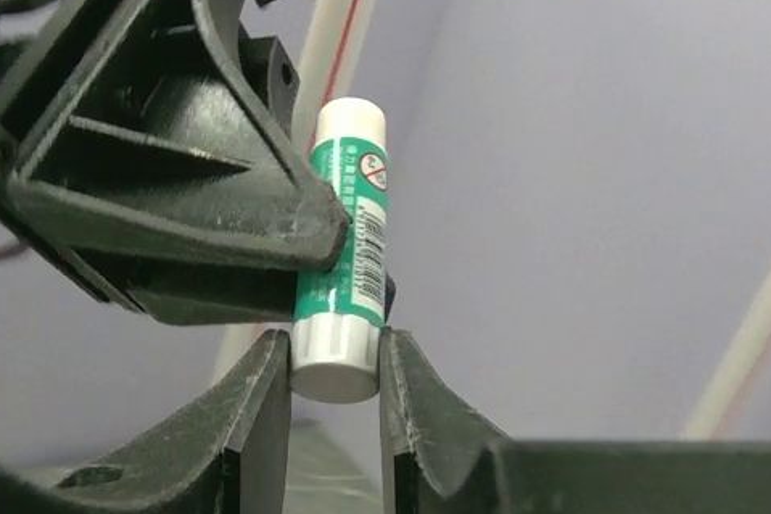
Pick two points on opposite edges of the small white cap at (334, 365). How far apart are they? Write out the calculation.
Actual size: about 1.9 cm
Opposite edges: (333, 403), (336, 315)
Apparent size = sqrt((336 - 333)^2 + (403 - 315)^2) = 88 px
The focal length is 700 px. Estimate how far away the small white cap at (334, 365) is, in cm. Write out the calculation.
Distance from the camera = focal length * actual size / apparent size = 700 * 1.9 / 88 = 15.1 cm
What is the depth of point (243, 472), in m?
0.092
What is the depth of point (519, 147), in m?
0.777
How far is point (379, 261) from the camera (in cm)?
15.2
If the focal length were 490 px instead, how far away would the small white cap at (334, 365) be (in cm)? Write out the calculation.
Distance from the camera = focal length * actual size / apparent size = 490 * 1.9 / 88 = 10.6 cm
